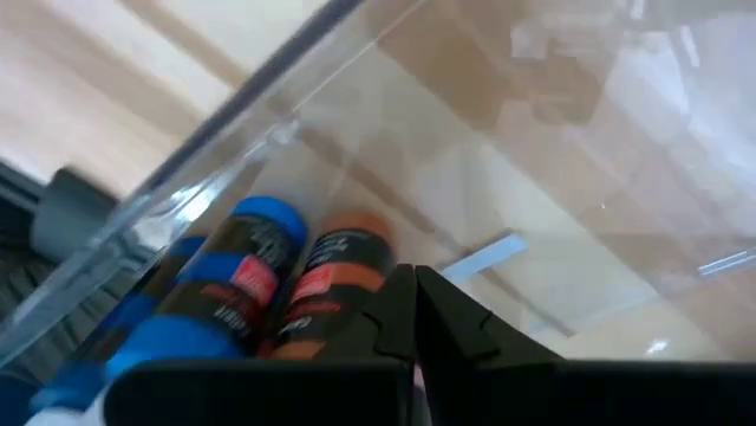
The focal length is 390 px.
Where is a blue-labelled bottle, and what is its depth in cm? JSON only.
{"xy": [206, 323], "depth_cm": 10.2}
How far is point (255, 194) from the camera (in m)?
0.157
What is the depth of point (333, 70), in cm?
12.5
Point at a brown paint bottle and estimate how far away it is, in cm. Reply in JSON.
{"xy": [350, 265], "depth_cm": 12.1}
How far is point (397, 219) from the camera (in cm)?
15.5
